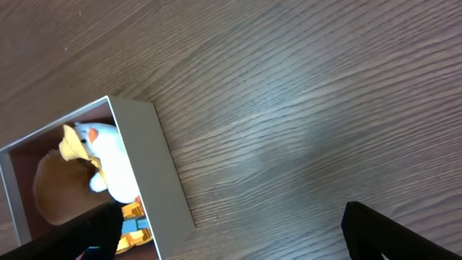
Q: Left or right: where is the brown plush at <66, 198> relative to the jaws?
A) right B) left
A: B
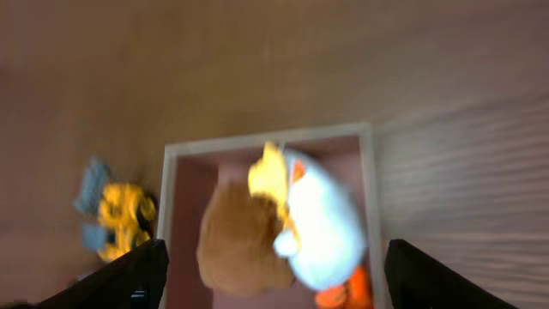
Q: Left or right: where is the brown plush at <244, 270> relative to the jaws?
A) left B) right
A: A
